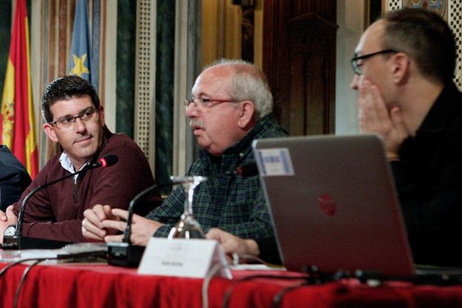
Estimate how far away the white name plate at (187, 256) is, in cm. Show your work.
Edge pixels: (141, 258), (227, 262)
Physical size ~ 19.7 cm
Apparent size = sqrt((227 - 141)**2 + (262 - 258)**2) = 86 px
Focal length ~ 790 px
Distance from the camera = focal length * physical size / apparent size = 790 * 19.7 / 86 = 181.0 cm
